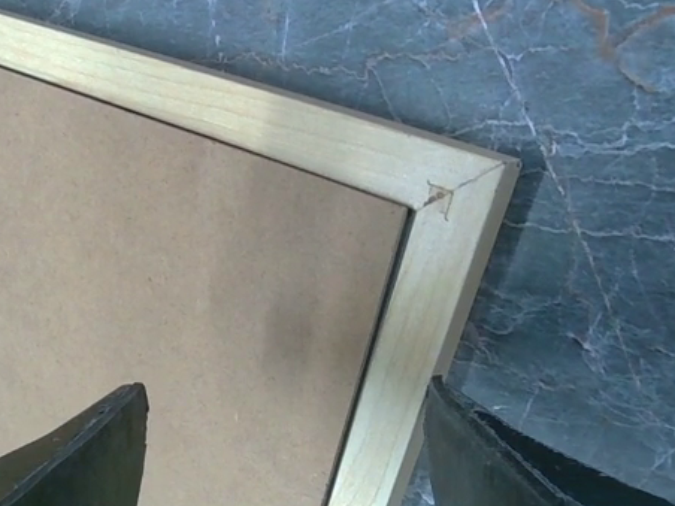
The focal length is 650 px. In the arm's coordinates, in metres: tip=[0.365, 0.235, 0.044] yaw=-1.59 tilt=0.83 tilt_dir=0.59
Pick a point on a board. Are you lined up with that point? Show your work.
Board: pixel (23, 233)
Where the gripper would land if lowered straight down: (335, 369)
Gap right in the picture ≈ -0.125 m
Gap up in the picture ≈ 0.029 m
Picture right, in the arm's axes = (cos(yaw), sin(yaw)) = (cos(-1.59), sin(-1.59)) = (-0.019, -1.000)
Picture up, in the arm's axes = (-sin(yaw), cos(yaw)) = (1.000, -0.019)
Move = gap right · picture right + gap up · picture up = -0.125 · (-0.019, -1.000) + 0.029 · (1.000, -0.019) = (0.031, 0.124) m
New position = tip + move = (0.365, 0.235) + (0.031, 0.124) = (0.396, 0.359) m
Length of the move = √(0.031² + 0.124²) = 0.128 m
Lined up (within 0.02 m)? 0.128 ≥ 0.02, so no
